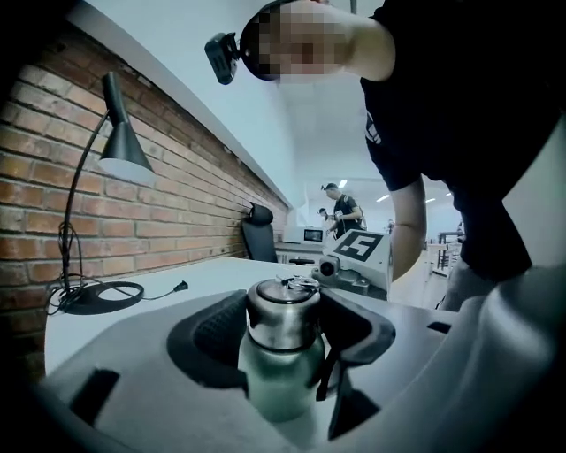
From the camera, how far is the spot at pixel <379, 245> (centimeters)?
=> 14.5 centimeters.
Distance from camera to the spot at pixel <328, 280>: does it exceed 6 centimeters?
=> yes
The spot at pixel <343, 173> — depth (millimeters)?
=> I'd estimate 2773 millimeters.
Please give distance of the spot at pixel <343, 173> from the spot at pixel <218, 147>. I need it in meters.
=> My estimate is 2.798 meters.
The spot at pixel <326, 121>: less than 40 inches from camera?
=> no
